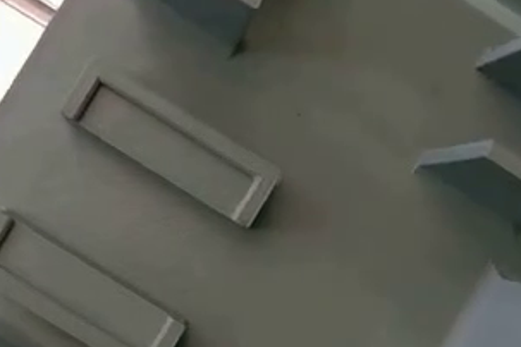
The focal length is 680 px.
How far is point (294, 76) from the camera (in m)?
0.19
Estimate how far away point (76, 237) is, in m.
0.19
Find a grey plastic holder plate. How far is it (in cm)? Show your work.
Pixel: (122, 114)
Edges: (78, 86), (266, 201)
Apparent size = √((266 − 78)² + (201 − 86)²) = 220 px
True size ≈ 5.7 cm
Distance from the camera = focal length × true size ÷ apparent size = 680 × 5.7 ÷ 220 = 17.6 cm
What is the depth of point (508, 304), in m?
0.18
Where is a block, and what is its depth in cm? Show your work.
Pixel: (19, 260)
Edges: (57, 325), (95, 265)
Apparent size = √((95 − 57)² + (325 − 265)²) = 71 px
True size ≈ 1.8 cm
Distance from the camera = focal length × true size ÷ apparent size = 680 × 1.8 ÷ 71 = 17.2 cm
